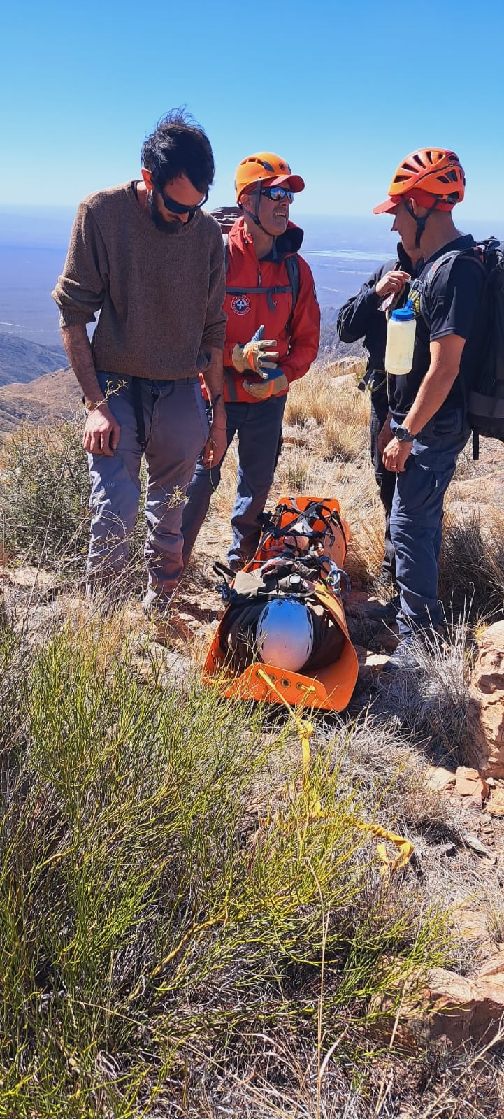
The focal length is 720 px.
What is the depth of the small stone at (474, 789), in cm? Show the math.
Edges: (471, 767), (471, 807)
Actual size ~ 15.4 cm
Size in pixels = 807 - 767 = 40 px
Depth = focal length * actual size / size in pixels = 720 * 15.4 / 40 = 277.2 cm
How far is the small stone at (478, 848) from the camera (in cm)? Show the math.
Edges: (464, 836), (496, 860)
Actual size ~ 13.8 cm
Size in pixels = sqrt((496 - 464)**2 + (860 - 836)**2) = 40 px
Depth = focal length * actual size / size in pixels = 720 * 13.8 / 40 = 248.4 cm
